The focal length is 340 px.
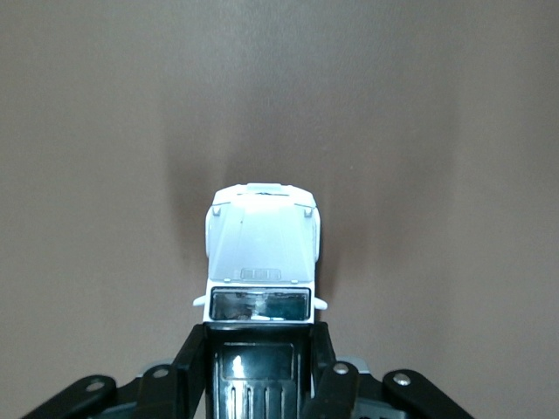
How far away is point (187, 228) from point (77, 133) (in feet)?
0.239

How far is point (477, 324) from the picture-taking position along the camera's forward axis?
182 mm

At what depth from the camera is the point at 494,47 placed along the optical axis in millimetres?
160

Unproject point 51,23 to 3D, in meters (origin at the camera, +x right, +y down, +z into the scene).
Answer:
(-0.111, -0.091, 0.161)

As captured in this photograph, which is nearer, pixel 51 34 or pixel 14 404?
pixel 51 34

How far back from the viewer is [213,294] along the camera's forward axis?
0.141 m

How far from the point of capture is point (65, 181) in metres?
0.174

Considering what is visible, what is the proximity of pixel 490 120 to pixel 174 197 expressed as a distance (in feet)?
0.533

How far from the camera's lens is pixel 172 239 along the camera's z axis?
17.7cm

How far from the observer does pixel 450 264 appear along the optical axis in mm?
177

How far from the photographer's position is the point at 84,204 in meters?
0.175

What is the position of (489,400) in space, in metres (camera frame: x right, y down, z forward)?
(0.116, 0.105, 0.188)

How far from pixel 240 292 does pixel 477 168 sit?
0.429 feet

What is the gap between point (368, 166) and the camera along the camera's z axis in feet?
0.556

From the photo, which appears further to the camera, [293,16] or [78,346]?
[78,346]

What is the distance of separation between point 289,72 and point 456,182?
0.327 ft

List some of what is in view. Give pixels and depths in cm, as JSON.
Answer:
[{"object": "white hood", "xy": [260, 249], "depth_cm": 14.4}]

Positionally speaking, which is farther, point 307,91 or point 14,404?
point 14,404
